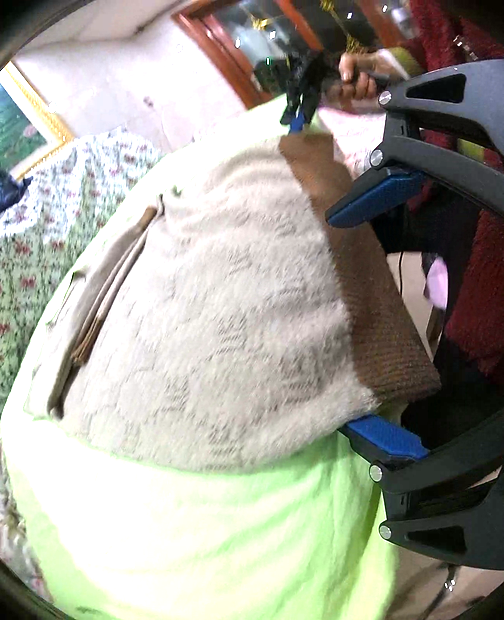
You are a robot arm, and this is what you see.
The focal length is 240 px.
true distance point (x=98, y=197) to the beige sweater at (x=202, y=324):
852 millimeters
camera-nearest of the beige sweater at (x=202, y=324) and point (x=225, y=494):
Point (x=225, y=494)
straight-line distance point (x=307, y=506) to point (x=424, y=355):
97 millimeters
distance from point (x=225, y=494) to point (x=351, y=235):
187 millimeters
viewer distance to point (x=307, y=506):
81 millimeters
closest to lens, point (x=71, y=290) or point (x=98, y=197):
Point (x=71, y=290)
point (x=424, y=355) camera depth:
107 millimeters
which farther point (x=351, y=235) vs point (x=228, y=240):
Point (x=228, y=240)
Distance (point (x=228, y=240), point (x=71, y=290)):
447 millimeters
